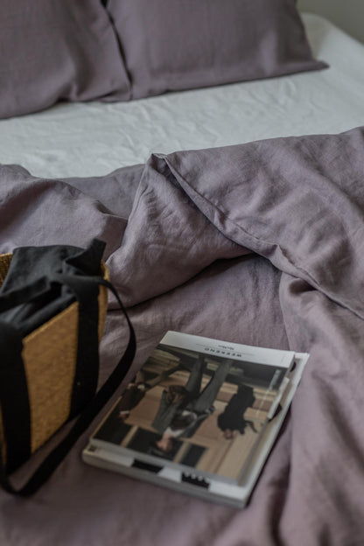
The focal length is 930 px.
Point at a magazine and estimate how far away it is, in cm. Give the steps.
Position in the image: (199, 416)
Endpoints: (86, 461), (308, 356)
Size in the image = √((308 - 86)² + (461 - 356)²) = 246 px
Actual size ≈ 29.0 cm
Distance from the camera = focal length × actual size / size in the image = 930 × 29.0 / 246 = 109.6 cm
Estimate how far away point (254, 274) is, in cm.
136.6
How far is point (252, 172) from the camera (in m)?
1.40
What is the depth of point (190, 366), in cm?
117.2
